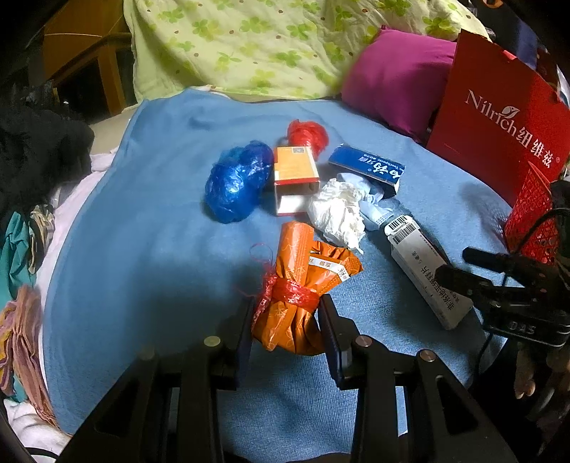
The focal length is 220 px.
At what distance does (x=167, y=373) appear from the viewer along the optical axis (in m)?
0.06

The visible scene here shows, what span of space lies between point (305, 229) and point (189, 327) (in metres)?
0.13

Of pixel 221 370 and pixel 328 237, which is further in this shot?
pixel 328 237

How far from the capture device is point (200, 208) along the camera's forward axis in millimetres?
263

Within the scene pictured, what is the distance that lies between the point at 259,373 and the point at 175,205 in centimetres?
23.3

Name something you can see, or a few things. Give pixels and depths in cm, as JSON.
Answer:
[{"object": "blue toothpaste box", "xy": [367, 169], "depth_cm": 23.2}, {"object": "blue blanket", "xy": [143, 232], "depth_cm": 23.6}, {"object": "red bag", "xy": [308, 134], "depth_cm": 27.6}, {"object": "orange carton", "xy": [294, 175], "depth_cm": 22.2}, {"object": "blue plastic bag", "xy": [237, 185], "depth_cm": 22.2}]

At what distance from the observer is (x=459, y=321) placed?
14.3 cm

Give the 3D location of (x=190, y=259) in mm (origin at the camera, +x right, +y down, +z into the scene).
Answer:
(-97, 15, 212)

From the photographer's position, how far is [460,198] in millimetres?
275

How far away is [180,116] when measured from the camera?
455 millimetres

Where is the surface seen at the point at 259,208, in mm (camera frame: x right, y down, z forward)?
(-30, -43, 261)

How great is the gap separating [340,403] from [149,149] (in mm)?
561

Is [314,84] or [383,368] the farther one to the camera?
[314,84]

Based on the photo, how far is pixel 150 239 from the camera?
22.8cm

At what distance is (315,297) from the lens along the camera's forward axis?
10.9cm

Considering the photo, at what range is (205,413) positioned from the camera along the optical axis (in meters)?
0.04

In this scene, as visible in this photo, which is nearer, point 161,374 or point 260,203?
point 161,374

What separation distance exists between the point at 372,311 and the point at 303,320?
0.10 m
